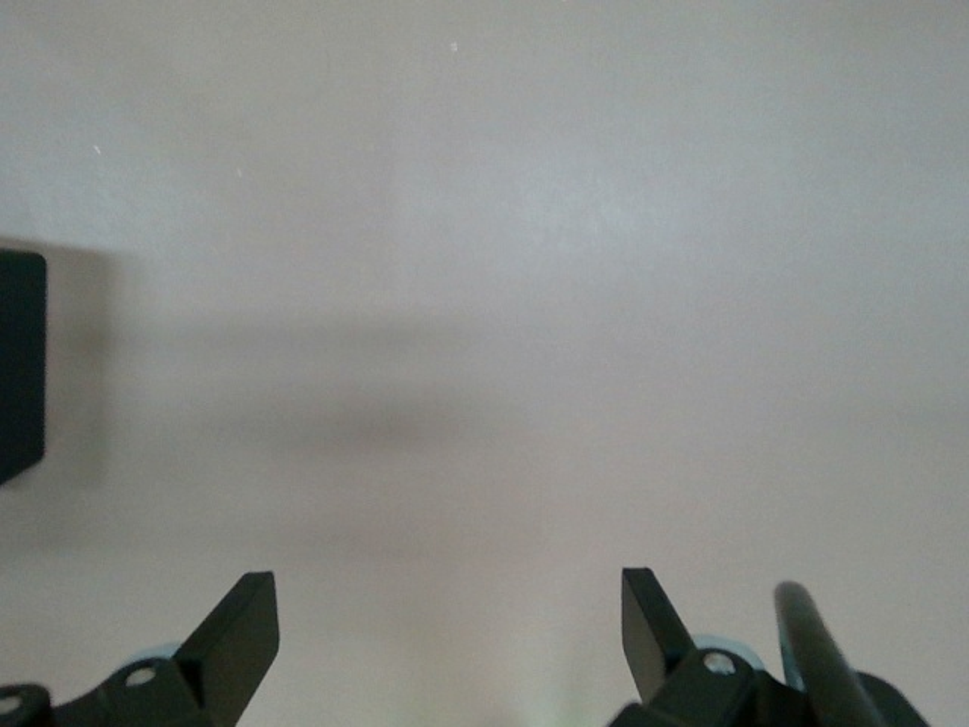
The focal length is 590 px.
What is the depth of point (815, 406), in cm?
62.1
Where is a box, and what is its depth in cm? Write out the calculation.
Position in the image: (17, 365)
Endpoints: (24, 250), (24, 471)
Size in the image = 471 - 250 = 221 px
Actual size ≈ 22.5 cm
Distance from the camera = focal length × actual size / size in the image = 590 × 22.5 / 221 = 60.1 cm
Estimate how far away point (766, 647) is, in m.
0.676
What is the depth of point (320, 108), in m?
0.561
